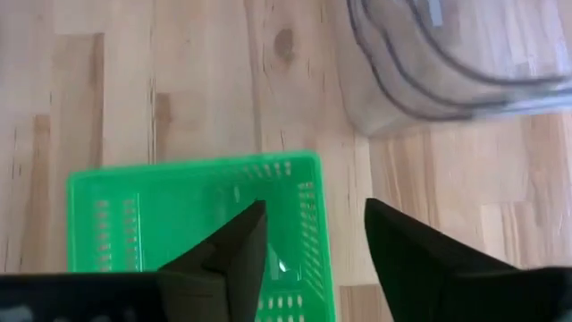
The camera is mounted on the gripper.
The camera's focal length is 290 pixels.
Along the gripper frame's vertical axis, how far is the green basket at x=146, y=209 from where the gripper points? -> Down: 6.3 centimetres.
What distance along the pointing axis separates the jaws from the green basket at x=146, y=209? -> Approximately 11.1 centimetres.
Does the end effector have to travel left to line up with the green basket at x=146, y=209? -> Yes.
